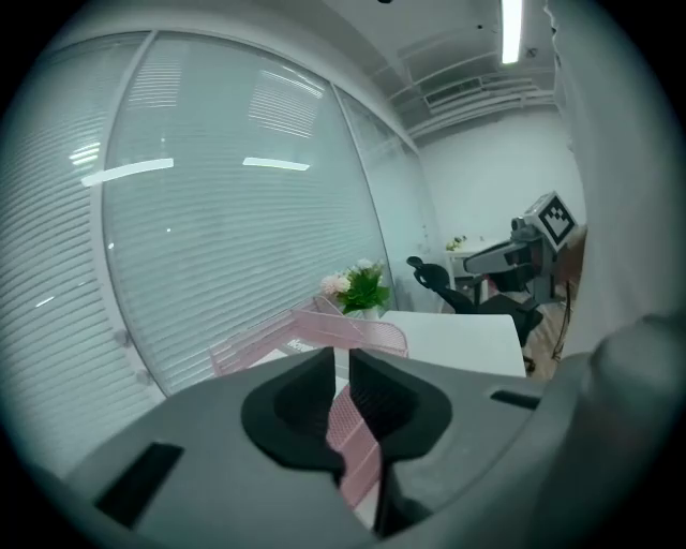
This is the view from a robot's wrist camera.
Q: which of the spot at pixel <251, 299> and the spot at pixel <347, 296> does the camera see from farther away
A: spot at pixel <347, 296>
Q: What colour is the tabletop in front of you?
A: White
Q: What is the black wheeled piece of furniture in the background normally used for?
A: It is normally used for sitting on, such as at a desk.
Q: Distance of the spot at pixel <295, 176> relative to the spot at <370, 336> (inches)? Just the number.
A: 21.9
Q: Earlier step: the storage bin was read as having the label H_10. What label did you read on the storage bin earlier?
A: The label on the storage bin was H_10.
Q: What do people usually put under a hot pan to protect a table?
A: A trivet or heat-proof mat
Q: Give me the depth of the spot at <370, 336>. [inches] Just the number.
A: 10.3
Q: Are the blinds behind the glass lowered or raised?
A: The blinds behind the glass are lowered.
